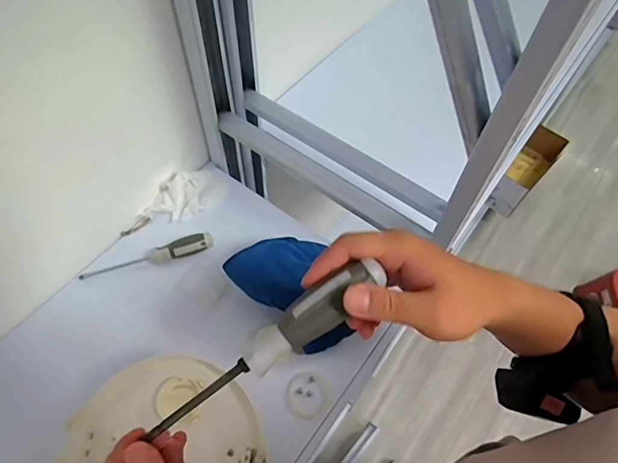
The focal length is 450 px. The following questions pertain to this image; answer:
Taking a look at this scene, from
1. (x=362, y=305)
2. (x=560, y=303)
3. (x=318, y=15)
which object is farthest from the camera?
(x=318, y=15)

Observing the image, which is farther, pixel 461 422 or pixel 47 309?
pixel 461 422

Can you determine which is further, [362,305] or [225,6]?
[225,6]

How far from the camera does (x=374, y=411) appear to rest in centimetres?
145.8

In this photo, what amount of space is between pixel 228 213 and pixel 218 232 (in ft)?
0.116

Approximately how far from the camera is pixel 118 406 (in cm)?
51.4

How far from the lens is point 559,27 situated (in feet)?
1.874

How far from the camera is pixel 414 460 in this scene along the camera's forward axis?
4.640ft

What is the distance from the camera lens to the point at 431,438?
143.4 cm

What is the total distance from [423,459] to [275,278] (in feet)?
3.749

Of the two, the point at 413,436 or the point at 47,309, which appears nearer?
the point at 47,309

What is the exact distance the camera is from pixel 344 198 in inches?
24.30

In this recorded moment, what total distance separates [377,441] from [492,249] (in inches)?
37.64

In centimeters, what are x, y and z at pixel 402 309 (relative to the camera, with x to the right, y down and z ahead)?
(6.1, 5.2, 29.8)

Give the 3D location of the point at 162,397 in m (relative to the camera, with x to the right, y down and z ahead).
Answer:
(-0.166, 0.188, 0.516)

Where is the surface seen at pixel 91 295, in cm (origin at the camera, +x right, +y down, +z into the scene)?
(-30.7, 9.0, 64.0)

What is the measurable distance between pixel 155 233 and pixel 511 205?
1464mm

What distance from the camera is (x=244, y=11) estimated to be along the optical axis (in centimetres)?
58.8

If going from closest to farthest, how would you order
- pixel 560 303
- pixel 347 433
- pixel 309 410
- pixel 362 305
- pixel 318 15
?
pixel 362 305, pixel 560 303, pixel 309 410, pixel 318 15, pixel 347 433

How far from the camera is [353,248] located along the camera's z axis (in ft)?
1.045

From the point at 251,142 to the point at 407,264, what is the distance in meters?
0.422

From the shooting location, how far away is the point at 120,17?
1.895 feet

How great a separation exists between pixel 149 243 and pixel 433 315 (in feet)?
1.680
